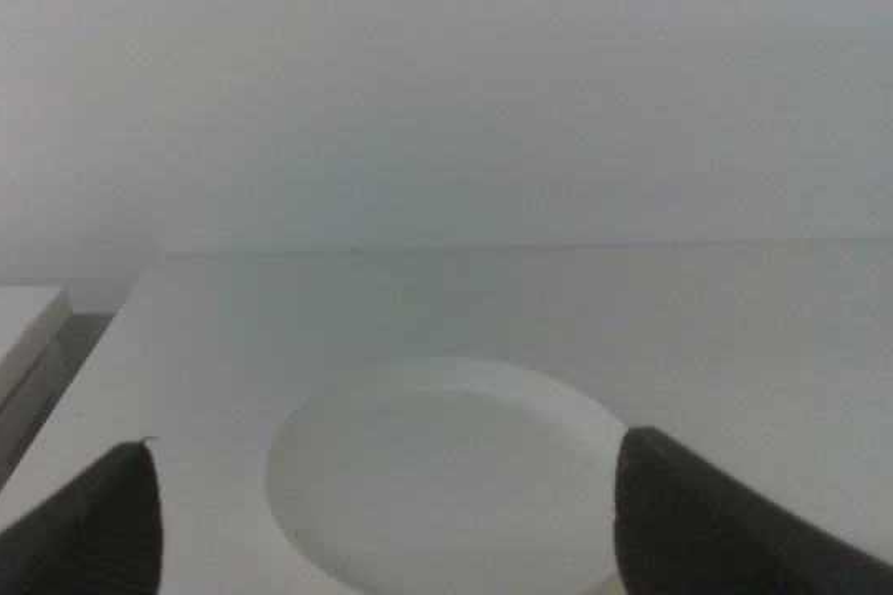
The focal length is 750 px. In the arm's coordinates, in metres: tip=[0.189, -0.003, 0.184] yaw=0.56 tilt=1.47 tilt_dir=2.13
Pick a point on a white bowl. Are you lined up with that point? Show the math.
White bowl: at (447, 466)
Going straight down, the gripper lands: below the picture
Offset right in the picture ≈ 0.036 m
Offset up in the picture ≈ 0.205 m
Picture right, in the arm's axes = (cos(yaw), sin(yaw)) = (cos(0.56), sin(0.56)) = (0.847, 0.531)
Picture up, in the arm's axes = (-sin(yaw), cos(yaw)) = (-0.531, 0.847)
Move = offset right · picture right + offset up · picture up = 0.036 · (0.847, 0.531) + 0.205 · (-0.531, 0.847) = (-0.078, 0.193) m
New position = tip + move = (0.189, -0.003) + (-0.078, 0.193) = (0.111, 0.190) m
Distance to move = √((-0.078)² + 0.193²) = 0.208 m
Lined up (within 0.02 m)? 0.208 ≥ 0.02, so no
